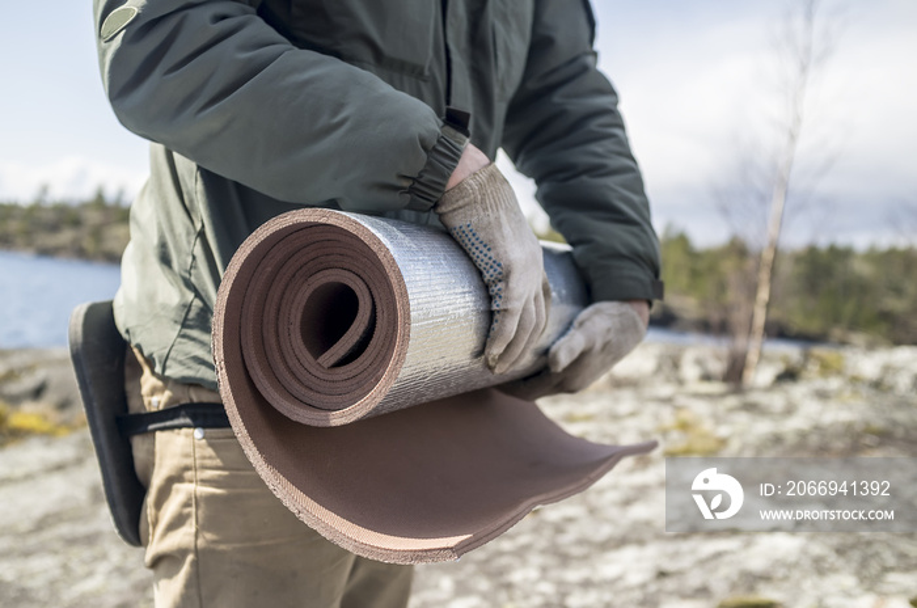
<question>Between the gray work glove at [499, 261] and the rolled foam mat at [394, 362], how far is it?</question>
<answer>150 mm</answer>
<question>If you measured straight from the spot at [214, 87] to the spot at [169, 418] with a ruler, what would you get?</question>
<answer>337 mm</answer>
<question>Which is the closer of the two, the spot at [214, 87] or the spot at [169, 418]?</question>
<answer>The spot at [214, 87]</answer>
